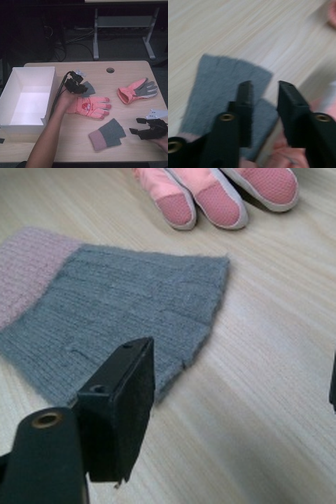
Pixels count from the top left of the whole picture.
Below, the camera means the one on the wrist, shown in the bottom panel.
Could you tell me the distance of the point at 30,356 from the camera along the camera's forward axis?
17.9 centimetres

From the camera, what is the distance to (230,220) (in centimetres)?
19.1

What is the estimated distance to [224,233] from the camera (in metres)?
0.20

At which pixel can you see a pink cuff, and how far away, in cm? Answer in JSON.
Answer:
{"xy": [10, 281], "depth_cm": 21.7}

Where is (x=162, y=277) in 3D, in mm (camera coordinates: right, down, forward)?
(-2, -35, 187)

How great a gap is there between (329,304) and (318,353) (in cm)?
3.2

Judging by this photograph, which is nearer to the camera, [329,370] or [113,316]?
[329,370]

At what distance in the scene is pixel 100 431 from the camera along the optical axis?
69 mm

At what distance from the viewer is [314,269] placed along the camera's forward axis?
168mm

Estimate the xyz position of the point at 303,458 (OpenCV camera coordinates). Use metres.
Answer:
(0.056, 0.051, 0.119)

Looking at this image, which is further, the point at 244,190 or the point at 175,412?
the point at 244,190

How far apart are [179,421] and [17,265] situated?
0.534 ft

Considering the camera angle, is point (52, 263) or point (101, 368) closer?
point (101, 368)

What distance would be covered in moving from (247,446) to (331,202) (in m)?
0.17

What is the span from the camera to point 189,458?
0.13 meters

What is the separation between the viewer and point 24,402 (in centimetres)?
16.7

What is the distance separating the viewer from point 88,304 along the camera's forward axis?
0.19 m

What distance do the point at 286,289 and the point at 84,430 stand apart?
0.14 meters
